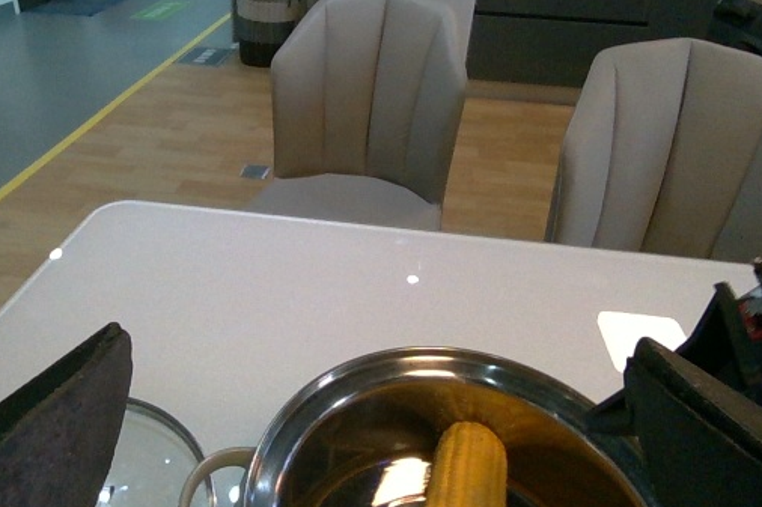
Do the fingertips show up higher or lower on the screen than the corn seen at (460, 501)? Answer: higher
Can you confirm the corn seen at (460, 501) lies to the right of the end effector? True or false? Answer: true
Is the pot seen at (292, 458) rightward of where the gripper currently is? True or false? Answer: false
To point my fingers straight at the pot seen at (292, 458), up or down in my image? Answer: down
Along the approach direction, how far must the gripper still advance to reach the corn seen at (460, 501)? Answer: 13.9 centimeters
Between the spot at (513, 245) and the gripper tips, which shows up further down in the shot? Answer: the gripper tips
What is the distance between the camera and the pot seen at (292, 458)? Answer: 34.3 centimeters
